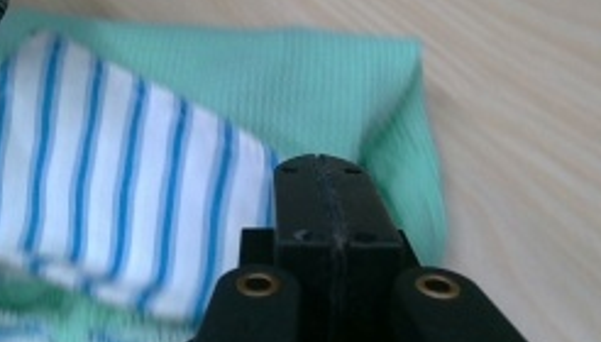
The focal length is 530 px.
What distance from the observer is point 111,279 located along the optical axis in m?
0.148

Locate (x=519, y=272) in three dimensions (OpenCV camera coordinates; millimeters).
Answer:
(65, 30, 164)

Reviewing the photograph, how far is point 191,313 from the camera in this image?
0.139 metres

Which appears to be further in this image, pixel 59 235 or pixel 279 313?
pixel 59 235

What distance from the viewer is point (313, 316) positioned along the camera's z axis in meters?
0.075

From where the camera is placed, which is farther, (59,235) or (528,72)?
(528,72)

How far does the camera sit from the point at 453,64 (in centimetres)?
20.5

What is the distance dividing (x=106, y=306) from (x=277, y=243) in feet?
0.307

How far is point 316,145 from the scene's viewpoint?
173 millimetres

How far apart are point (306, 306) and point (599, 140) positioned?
0.155 m

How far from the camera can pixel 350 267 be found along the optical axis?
73mm

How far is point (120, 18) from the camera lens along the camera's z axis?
0.217 meters

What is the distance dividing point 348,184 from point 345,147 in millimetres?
84

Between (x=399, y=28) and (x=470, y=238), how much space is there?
0.301ft

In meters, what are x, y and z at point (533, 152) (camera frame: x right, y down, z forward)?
(0.079, -0.006, 0.186)

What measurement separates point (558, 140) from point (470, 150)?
31mm

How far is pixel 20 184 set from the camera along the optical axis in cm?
16.4

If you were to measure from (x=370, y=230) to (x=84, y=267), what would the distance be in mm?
106

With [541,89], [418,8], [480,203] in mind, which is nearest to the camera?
[480,203]

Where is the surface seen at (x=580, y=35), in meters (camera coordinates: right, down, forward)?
(0.109, -0.053, 0.213)

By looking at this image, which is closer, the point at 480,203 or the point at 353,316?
the point at 353,316

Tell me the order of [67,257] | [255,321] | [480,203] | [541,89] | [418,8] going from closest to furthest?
[255,321] < [67,257] < [480,203] < [541,89] < [418,8]

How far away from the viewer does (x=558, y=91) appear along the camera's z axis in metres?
0.199
